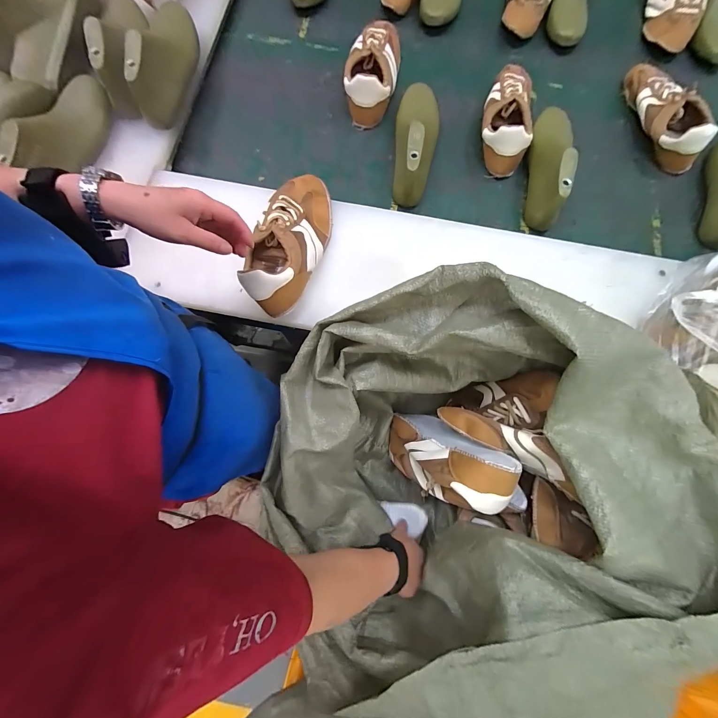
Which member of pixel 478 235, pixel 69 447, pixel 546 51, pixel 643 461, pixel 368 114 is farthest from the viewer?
pixel 546 51

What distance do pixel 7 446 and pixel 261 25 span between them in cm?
96.1

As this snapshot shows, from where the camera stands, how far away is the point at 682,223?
2.023 ft

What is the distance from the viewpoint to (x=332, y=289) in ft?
1.827

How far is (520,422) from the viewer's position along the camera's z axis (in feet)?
1.542

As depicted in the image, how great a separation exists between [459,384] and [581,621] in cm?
29.3

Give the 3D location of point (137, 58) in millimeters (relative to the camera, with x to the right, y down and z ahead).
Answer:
(-362, -491, 504)

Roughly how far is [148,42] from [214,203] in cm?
44.2

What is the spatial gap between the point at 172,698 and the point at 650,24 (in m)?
1.348

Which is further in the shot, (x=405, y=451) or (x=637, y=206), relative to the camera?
(x=637, y=206)

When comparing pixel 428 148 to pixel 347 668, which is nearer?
pixel 347 668

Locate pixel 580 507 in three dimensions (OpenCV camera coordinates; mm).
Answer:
(330, 221, 459)

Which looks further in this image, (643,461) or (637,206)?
(637,206)

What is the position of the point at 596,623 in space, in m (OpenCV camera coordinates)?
(0.229, 0.254, 0.296)

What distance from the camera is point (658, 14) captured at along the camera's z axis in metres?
0.718

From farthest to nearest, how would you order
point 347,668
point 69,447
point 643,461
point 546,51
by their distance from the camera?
point 546,51 > point 347,668 > point 643,461 > point 69,447

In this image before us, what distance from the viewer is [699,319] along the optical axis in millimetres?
405

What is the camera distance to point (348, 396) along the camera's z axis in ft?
1.444

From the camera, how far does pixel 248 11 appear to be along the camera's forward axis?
0.689 metres

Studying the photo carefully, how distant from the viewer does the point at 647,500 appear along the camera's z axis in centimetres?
33.8

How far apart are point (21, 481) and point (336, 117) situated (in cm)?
77.6

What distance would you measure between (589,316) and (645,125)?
0.669 m

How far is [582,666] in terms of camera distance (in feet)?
0.956
